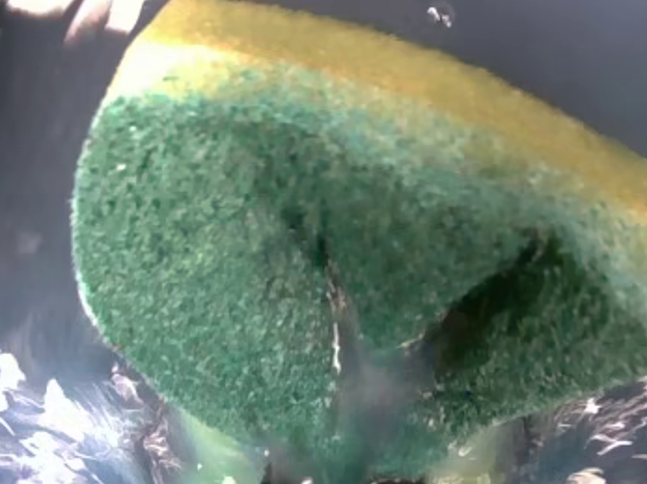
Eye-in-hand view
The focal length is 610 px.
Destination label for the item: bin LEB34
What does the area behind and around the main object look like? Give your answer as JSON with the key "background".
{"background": "dark grey, with bright, shiny reflective patches towards the lower corners"}
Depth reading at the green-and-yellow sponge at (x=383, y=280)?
7.9 centimeters
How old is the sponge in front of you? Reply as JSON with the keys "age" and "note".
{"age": null, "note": "The sponge's age can't be told from a photo."}
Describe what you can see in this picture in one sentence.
A green-and-yellow sponge fills most of the view, with its rough green side facing you, against a dark grey background with shiny, crinkled-looking bright patches.
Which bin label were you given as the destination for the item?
Bin LEB34
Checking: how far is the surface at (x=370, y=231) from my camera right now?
7.7 centimeters
